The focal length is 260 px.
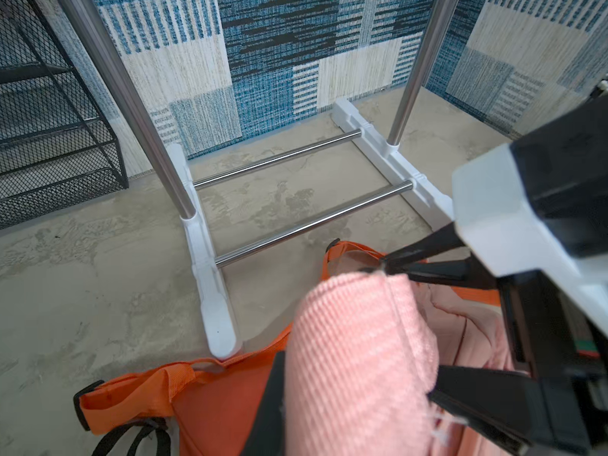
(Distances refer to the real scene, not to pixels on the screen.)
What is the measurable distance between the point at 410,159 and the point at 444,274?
1.375 ft

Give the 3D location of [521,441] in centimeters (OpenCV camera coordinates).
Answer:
(9.4, 8.6, 11.6)

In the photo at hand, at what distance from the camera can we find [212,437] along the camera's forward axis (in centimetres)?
23.6

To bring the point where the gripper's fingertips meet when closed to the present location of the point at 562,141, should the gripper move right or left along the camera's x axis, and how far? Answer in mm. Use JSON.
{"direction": "right", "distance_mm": 78}

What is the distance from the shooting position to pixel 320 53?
1.843 feet

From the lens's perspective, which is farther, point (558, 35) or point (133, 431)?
point (558, 35)

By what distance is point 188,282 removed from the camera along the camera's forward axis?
14.70 inches

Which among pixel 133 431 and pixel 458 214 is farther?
pixel 133 431

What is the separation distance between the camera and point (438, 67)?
2.424 ft

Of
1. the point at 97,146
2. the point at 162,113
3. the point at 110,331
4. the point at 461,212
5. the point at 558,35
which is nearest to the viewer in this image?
the point at 461,212

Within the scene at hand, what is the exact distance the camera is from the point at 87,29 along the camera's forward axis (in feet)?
0.630

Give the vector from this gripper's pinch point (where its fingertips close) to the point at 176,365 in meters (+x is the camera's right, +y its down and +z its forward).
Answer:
(-0.134, 0.090, 0.175)

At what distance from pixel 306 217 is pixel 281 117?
29.5 centimetres

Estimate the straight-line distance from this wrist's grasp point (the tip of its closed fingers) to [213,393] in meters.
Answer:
0.215

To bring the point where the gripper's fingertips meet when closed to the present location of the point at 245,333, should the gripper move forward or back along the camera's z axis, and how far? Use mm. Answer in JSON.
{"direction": "forward", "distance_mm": 239}

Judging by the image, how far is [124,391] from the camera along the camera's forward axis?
26.2 cm

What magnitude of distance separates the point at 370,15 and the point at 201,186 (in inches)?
20.31

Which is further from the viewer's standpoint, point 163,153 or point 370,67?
point 370,67

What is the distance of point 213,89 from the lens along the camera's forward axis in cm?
49.3

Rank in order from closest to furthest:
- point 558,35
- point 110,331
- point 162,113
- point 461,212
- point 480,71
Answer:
point 461,212, point 110,331, point 162,113, point 558,35, point 480,71

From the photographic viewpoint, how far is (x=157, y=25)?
38.3 centimetres

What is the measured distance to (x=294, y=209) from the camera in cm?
46.0

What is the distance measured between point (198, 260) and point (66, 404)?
0.205 m

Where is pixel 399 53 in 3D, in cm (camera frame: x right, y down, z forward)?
(25.5, -43.8, 68.2)

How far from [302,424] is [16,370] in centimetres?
44.1

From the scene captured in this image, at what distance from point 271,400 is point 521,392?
0.359 ft

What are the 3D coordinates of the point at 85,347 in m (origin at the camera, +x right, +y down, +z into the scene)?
(-0.280, 0.143, 0.319)
